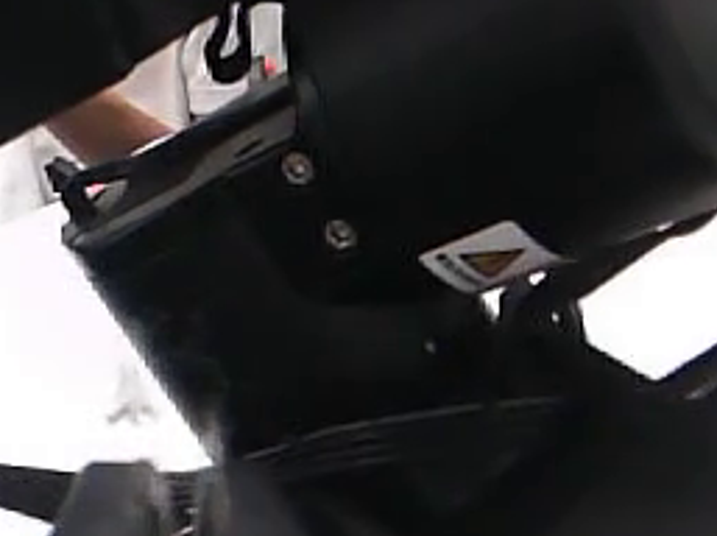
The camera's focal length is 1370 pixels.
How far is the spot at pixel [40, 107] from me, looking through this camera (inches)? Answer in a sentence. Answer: The camera sees the spot at pixel [40, 107] at a depth of 8.1 inches.
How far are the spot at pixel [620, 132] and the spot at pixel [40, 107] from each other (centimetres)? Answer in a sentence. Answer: In the real scene, the spot at pixel [620, 132] and the spot at pixel [40, 107] are separated by 8.7 centimetres, point to point.
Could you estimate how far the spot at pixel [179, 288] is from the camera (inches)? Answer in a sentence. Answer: From where the picture was taken, the spot at pixel [179, 288] is about 8.3 inches away.
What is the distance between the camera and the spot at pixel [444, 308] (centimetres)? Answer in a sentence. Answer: The camera is separated from the spot at pixel [444, 308] by 21.1 centimetres.
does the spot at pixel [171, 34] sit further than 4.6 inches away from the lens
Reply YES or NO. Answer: YES
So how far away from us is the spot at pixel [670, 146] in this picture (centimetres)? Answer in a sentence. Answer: Measured from the camera, the spot at pixel [670, 146] is 18.0 centimetres away.
